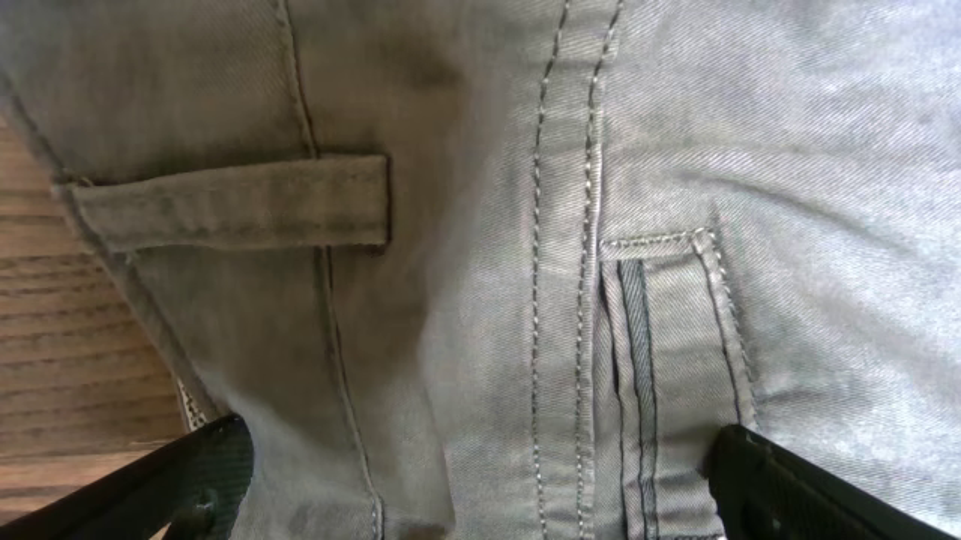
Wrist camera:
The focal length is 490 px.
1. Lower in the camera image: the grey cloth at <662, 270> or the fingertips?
the fingertips
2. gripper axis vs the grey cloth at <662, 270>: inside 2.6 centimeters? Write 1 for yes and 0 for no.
0
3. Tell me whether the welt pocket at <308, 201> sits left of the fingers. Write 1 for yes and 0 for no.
1
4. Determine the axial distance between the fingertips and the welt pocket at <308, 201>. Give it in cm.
around 0.7 centimeters
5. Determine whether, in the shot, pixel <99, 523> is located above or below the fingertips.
below
